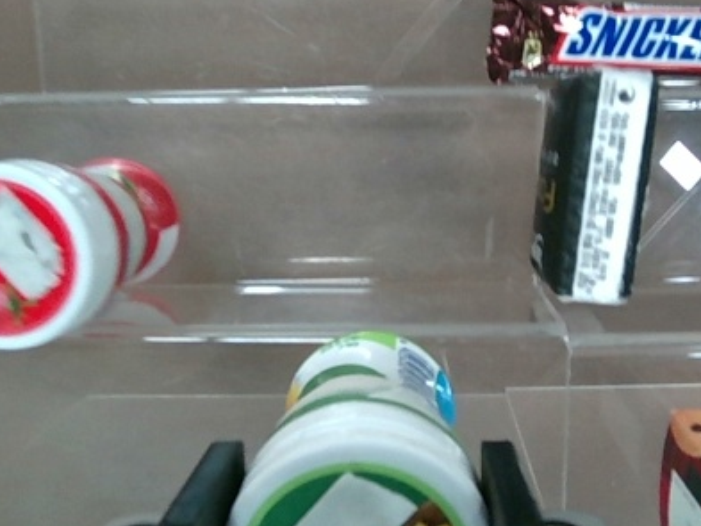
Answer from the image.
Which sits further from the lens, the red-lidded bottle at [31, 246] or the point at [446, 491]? The red-lidded bottle at [31, 246].
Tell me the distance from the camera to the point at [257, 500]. Around 14 centimetres.
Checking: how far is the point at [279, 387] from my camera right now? Around 37 centimetres.
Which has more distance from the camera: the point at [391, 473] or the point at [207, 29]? The point at [207, 29].
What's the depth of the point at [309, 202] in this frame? Around 36 centimetres.
